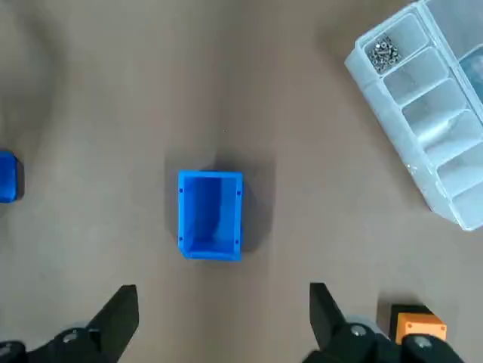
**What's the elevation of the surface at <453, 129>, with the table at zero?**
5.3 centimeters

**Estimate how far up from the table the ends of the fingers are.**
43.2 centimeters

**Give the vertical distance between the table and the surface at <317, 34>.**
0.0 centimeters

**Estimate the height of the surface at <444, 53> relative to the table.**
9.4 centimeters

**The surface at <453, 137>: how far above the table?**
4.9 centimeters

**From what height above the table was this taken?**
57.8 centimeters

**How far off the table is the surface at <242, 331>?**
0.0 centimeters

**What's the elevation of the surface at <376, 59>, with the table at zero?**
1.5 centimeters

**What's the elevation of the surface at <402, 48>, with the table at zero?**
2.6 centimeters

